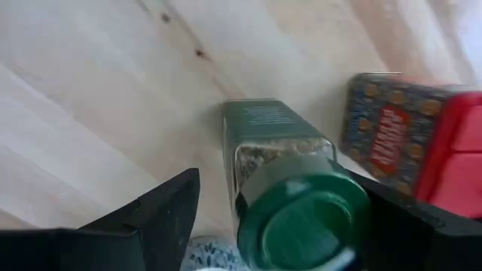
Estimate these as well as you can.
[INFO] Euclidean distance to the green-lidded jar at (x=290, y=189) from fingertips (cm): 4.3
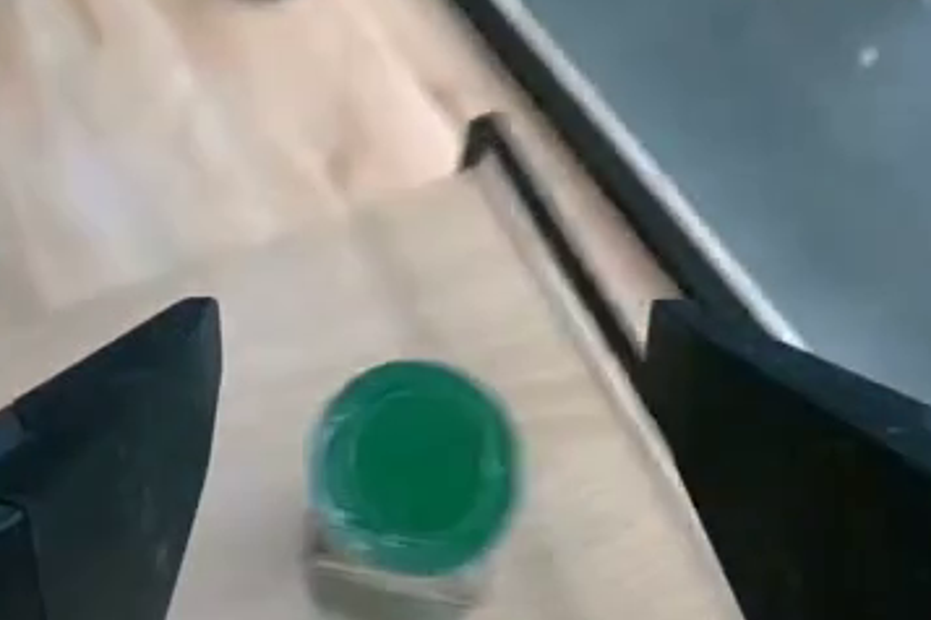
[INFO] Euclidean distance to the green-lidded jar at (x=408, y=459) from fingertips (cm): 7.5
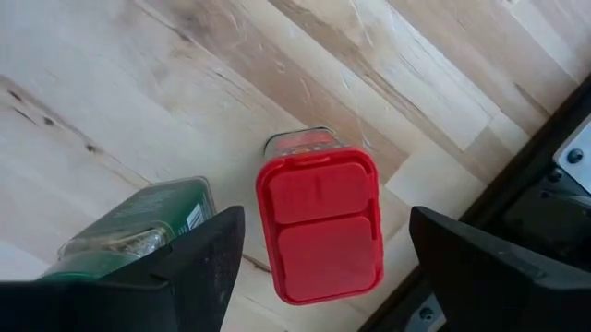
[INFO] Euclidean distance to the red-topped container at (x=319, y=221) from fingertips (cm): 0.9
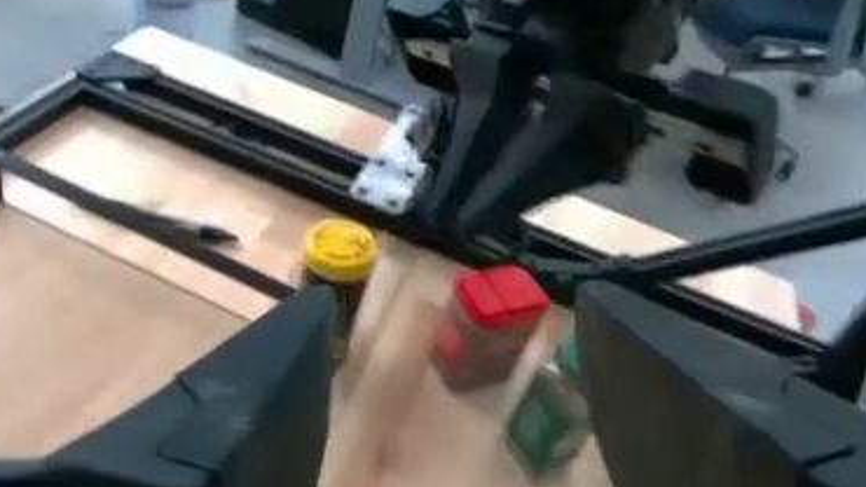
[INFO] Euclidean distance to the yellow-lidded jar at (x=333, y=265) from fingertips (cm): 38.6
